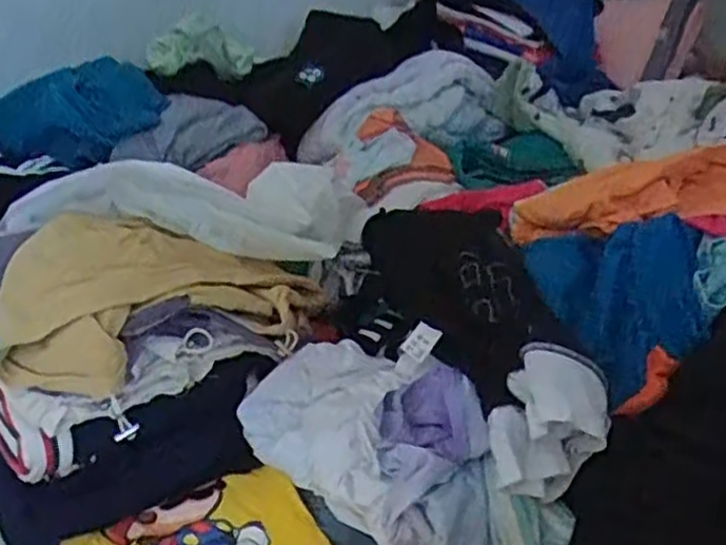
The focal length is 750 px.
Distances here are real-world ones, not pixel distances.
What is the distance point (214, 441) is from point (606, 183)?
0.48m

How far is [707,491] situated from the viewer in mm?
611

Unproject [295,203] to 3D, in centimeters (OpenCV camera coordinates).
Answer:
(-6.2, -6.3, 69.2)

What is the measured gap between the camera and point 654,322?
2.294 feet

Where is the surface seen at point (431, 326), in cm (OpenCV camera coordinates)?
(6.1, 4.8, 67.3)

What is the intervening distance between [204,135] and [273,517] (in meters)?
0.76

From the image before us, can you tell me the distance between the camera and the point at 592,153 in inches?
48.93

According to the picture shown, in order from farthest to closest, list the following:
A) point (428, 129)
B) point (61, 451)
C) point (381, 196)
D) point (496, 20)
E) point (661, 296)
point (496, 20) → point (428, 129) → point (381, 196) → point (661, 296) → point (61, 451)

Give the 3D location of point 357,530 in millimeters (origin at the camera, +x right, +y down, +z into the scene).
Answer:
(-4, 213, 621)

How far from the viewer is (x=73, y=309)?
23.65 inches

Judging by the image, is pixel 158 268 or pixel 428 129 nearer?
pixel 158 268

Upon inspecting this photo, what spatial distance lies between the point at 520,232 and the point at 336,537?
420 mm

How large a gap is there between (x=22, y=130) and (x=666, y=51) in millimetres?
1478

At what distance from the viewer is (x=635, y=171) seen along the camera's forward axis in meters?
0.83

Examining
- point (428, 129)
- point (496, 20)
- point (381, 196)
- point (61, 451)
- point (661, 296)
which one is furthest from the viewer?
point (496, 20)

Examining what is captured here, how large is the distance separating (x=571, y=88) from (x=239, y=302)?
3.313 ft

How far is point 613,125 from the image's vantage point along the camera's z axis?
1336 millimetres

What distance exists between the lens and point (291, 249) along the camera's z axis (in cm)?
73.1

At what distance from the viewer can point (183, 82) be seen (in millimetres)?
1393

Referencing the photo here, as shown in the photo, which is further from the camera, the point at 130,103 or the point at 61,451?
the point at 130,103

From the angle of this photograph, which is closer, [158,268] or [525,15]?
[158,268]

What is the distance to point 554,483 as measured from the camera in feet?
1.95

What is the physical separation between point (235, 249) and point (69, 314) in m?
0.19
